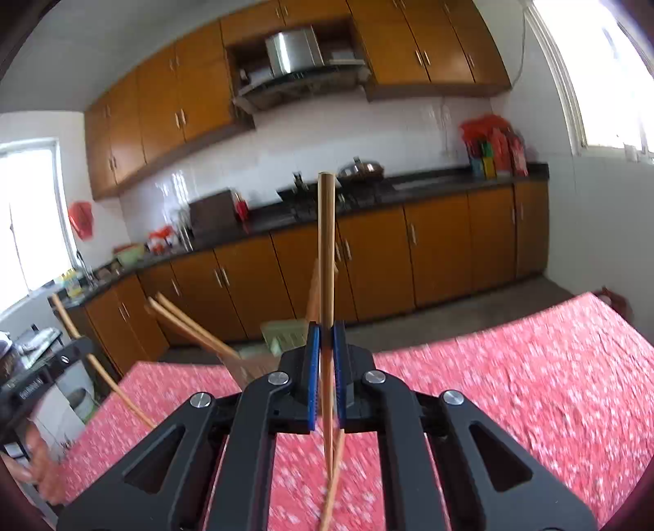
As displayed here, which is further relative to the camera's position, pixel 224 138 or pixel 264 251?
pixel 224 138

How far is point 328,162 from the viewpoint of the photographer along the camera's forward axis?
174.9 centimetres

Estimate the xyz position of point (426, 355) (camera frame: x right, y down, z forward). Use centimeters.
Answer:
(17.7, 15.9, 40.2)

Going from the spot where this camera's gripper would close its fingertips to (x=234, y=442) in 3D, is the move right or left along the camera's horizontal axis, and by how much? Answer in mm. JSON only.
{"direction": "left", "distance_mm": 25}

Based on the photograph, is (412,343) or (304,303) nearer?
(412,343)

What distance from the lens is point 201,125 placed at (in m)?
1.329

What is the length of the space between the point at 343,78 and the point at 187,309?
1.886m

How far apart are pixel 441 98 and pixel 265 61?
1.412 m

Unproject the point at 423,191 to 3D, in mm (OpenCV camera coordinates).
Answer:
(560, -427, 1346)

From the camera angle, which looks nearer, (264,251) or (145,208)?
(264,251)

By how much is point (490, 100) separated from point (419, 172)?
1028mm

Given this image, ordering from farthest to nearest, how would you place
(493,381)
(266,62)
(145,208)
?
(145,208), (266,62), (493,381)

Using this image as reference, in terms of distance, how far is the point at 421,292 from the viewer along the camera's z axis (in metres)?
1.471

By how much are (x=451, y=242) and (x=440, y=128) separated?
0.981 metres

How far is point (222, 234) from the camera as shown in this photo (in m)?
1.563

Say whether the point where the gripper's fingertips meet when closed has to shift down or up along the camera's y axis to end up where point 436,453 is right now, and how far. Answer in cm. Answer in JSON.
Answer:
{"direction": "down", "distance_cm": 2.1}

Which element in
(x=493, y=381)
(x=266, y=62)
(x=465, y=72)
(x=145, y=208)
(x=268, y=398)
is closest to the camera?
(x=268, y=398)

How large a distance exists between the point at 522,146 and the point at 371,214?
1.235 m

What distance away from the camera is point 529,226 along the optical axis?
4.182ft

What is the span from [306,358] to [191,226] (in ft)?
6.914

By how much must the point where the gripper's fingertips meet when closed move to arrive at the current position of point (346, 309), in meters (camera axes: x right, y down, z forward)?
(0.122, 0.232, 1.396)

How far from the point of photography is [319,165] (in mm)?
1757

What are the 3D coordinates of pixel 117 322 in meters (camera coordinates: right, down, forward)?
(-1.370, 0.372, 1.199)

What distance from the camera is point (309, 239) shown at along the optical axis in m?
1.375

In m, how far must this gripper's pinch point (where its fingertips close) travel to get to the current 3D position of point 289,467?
0.263

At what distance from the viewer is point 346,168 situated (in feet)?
4.850

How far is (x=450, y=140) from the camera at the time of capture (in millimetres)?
1640
